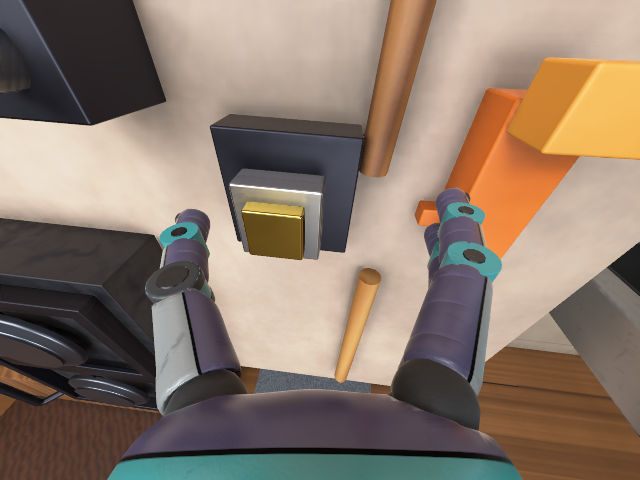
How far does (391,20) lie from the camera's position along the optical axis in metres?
0.135

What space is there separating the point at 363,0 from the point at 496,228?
203 millimetres

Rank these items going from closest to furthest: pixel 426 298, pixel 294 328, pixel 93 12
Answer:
pixel 426 298 < pixel 93 12 < pixel 294 328

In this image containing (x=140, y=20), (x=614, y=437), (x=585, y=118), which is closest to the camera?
(x=585, y=118)

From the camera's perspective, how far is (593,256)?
266 millimetres

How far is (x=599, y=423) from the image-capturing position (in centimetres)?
140.7

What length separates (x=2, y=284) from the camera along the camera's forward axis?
0.269 metres

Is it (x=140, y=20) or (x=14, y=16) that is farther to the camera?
(x=140, y=20)

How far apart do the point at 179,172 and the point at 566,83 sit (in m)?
0.308

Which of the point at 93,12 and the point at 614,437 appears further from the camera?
the point at 614,437

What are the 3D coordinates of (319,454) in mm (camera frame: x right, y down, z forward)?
(0, 30, 32)

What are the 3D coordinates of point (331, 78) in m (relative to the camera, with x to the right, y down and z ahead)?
(0.009, -0.128, 0.182)

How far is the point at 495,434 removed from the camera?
134.2cm

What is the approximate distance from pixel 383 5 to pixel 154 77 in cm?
18.3

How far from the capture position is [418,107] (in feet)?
0.620

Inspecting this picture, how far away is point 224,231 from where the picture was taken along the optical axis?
30.1cm

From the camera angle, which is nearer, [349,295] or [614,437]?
[349,295]

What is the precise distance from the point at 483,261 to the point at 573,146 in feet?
0.375

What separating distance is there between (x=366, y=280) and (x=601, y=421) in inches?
89.54

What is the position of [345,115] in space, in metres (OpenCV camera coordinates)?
(0.022, -0.107, 0.198)

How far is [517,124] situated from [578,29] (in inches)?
3.22

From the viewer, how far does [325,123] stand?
19.7 cm

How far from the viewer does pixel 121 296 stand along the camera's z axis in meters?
0.277
